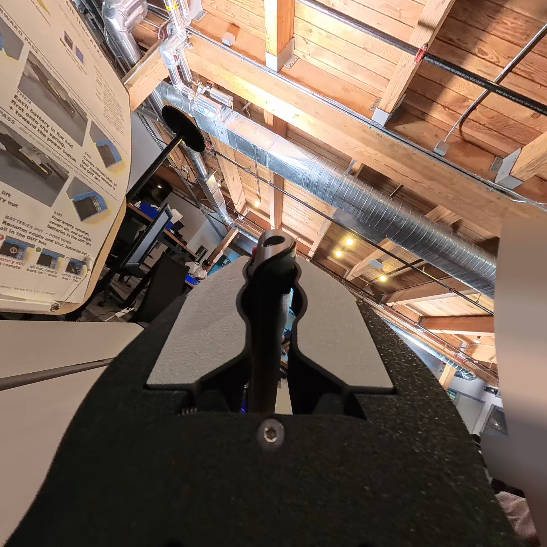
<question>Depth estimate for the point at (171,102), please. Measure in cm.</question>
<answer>305 cm</answer>
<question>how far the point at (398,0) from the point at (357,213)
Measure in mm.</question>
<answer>1654 mm</answer>
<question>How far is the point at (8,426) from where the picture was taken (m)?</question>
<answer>0.29 m</answer>
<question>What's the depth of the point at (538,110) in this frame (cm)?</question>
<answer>145 cm</answer>
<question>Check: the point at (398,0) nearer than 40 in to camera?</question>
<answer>No</answer>
